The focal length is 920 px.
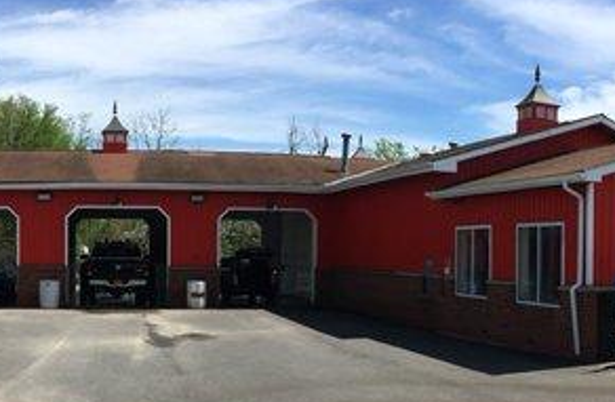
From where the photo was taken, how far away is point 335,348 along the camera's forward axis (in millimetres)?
16325

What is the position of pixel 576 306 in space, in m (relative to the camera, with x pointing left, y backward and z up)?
(-4.47, -14.89, -1.75)

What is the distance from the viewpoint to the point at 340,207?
2789 cm

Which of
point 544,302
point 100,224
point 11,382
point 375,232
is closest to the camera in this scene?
point 11,382

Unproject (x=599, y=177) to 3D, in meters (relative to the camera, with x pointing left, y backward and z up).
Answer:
(-4.81, -14.84, 0.39)

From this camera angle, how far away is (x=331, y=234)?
92.1 ft

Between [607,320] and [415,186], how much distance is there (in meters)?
7.82

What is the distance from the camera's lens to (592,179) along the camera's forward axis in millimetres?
14766

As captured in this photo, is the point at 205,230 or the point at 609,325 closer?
the point at 609,325

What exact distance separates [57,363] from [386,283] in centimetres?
1044

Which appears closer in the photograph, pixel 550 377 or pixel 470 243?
pixel 550 377

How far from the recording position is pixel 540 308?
52.4ft

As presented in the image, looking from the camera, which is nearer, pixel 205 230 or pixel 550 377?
pixel 550 377

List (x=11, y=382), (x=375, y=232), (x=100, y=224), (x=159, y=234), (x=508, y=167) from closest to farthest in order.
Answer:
(x=11, y=382) → (x=508, y=167) → (x=375, y=232) → (x=159, y=234) → (x=100, y=224)

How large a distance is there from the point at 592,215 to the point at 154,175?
625 inches

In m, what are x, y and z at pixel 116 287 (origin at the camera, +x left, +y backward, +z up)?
(5.36, -26.27, -2.46)

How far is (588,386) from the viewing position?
1199cm

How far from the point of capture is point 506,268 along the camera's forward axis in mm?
17172

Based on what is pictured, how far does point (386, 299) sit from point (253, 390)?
1147 centimetres

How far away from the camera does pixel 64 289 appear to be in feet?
88.5

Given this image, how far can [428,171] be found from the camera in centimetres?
2037

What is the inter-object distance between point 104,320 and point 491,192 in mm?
9718

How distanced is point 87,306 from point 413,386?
16.4m
